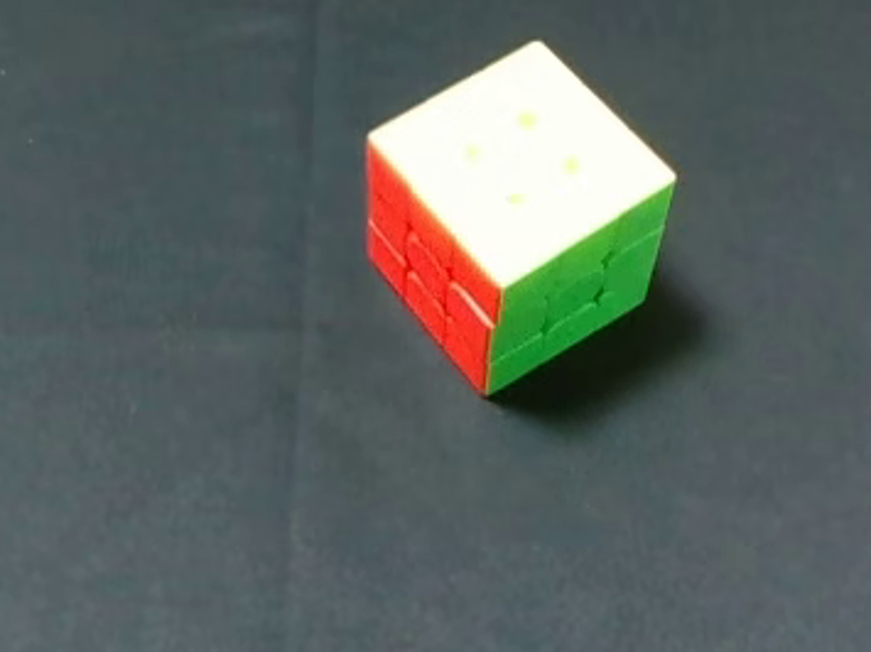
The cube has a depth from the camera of 0.36 meters.
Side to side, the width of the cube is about 0.08 meters.
